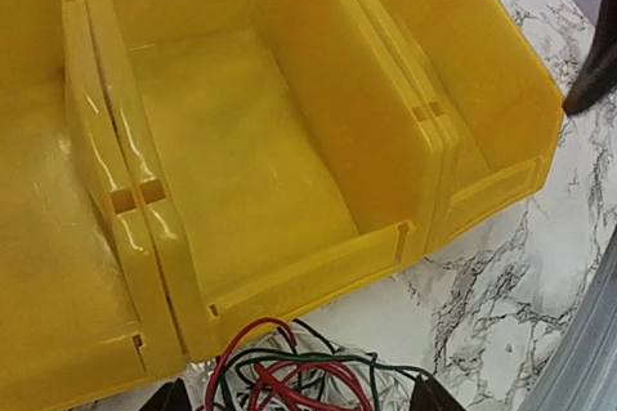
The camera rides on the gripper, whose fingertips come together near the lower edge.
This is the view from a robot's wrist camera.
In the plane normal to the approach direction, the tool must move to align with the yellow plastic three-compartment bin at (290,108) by 1 cm to the left and 2 cm up.
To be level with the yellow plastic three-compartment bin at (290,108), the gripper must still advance 18 cm.
